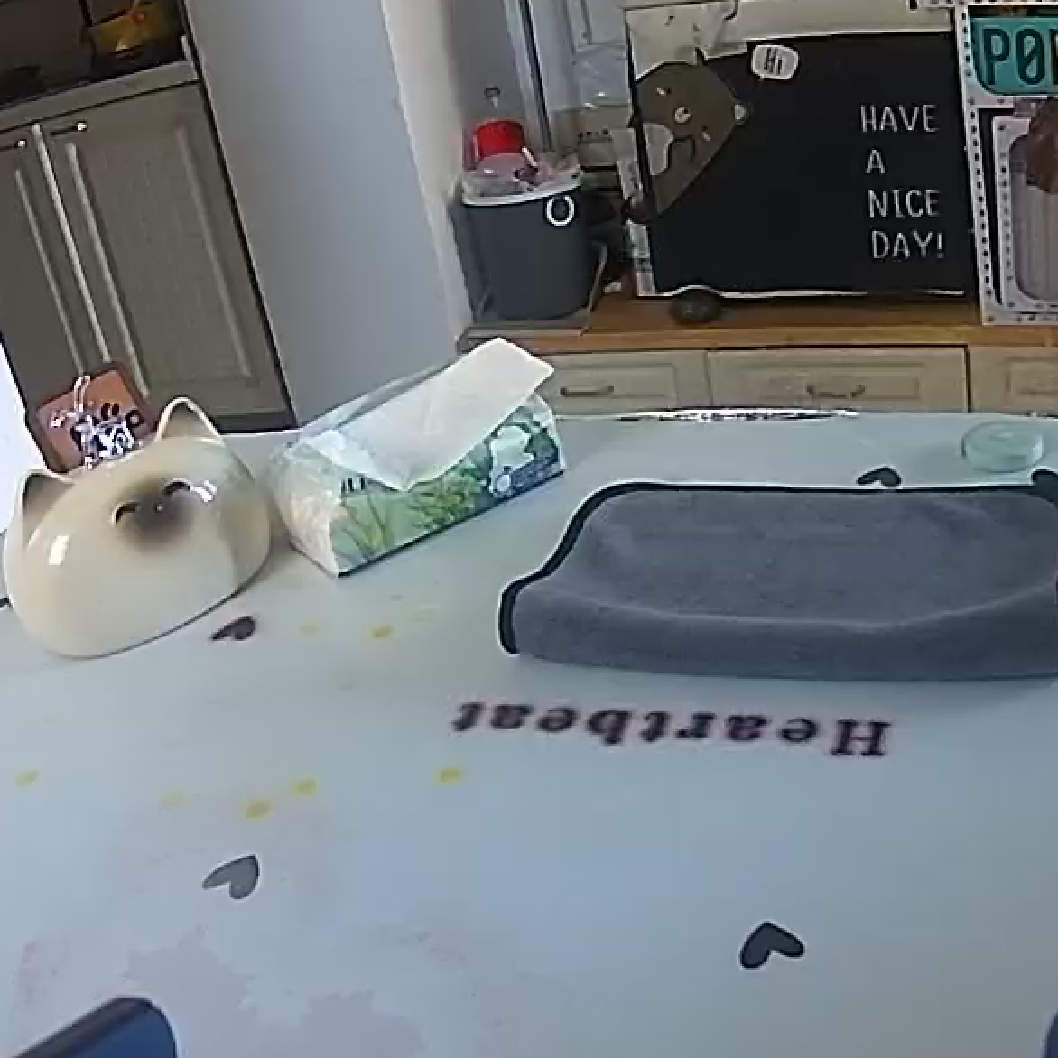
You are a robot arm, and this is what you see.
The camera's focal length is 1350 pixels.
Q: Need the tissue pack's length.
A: The longest measurement of the tissue pack is around 18 cm.
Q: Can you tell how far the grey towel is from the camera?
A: The grey towel sits 74 cm from the camera.
